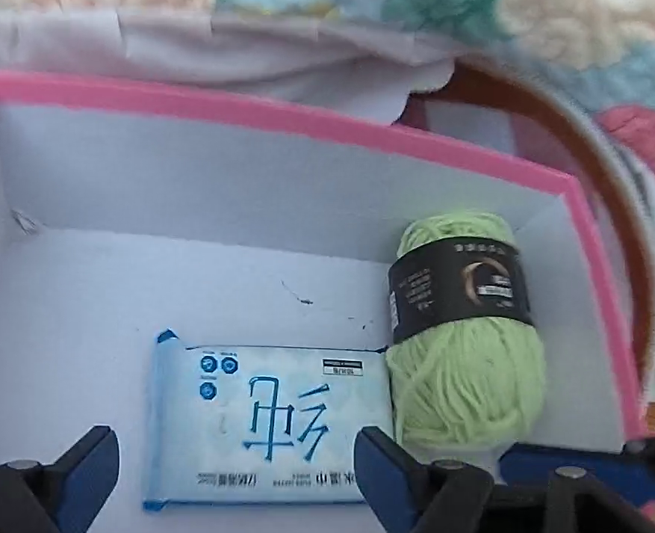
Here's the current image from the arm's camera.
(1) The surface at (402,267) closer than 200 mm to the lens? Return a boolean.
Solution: False
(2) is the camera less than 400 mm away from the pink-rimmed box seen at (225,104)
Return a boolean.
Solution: True
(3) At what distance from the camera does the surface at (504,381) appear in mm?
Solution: 241 mm.
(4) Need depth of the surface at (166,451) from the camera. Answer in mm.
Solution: 225 mm.
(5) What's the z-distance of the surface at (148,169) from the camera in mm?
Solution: 241 mm.
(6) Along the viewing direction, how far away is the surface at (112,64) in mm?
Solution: 246 mm.
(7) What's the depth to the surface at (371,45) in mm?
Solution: 273 mm.
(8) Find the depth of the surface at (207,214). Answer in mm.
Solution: 275 mm.
